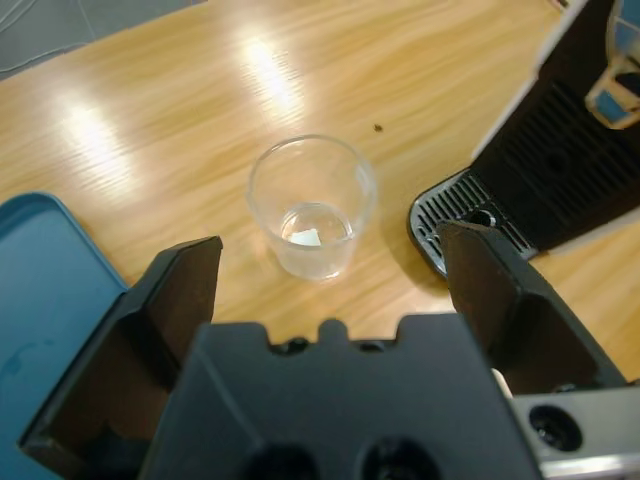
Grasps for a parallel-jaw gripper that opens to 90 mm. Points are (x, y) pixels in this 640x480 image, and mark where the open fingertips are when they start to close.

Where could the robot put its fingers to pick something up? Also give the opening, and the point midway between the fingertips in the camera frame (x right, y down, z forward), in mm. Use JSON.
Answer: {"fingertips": [[241, 209], [383, 211]], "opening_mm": 90, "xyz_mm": [-9, -31, 188]}

